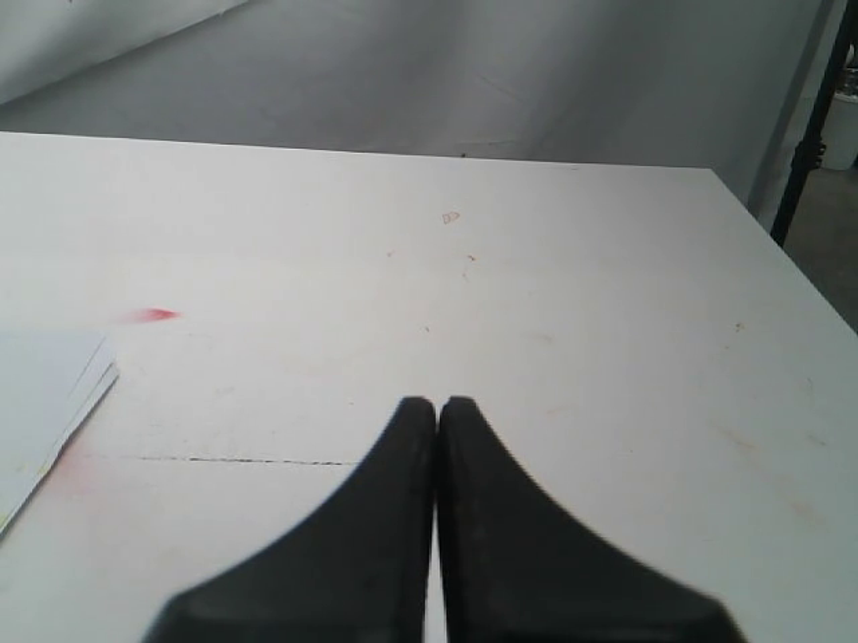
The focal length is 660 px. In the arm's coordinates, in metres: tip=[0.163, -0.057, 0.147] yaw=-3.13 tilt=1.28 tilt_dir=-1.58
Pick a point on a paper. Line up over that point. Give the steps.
Paper: pixel (55, 374)
Going straight down, the gripper lands: below the picture
Offset right in the picture ~ -0.197 m
Offset up in the picture ~ 0.198 m
Picture right, in the arm's axes = (cos(yaw), sin(yaw)) = (cos(-3.13), sin(-3.13)) = (-1.000, -0.012)
Picture up, in the arm's axes = (-sin(yaw), cos(yaw)) = (0.012, -1.000)
Move = offset right * picture right + offset up * picture up = -0.197 * (-1.000, -0.012) + 0.198 * (0.012, -1.000) = (0.199, -0.196) m
New position = tip + move = (0.163, -0.057) + (0.199, -0.196) = (0.362, -0.253) m
Distance to move = sqrt(0.199**2 + (-0.196)**2) = 0.279 m
Lined up already (within 0.02 m)? 0.279 >= 0.02, so no
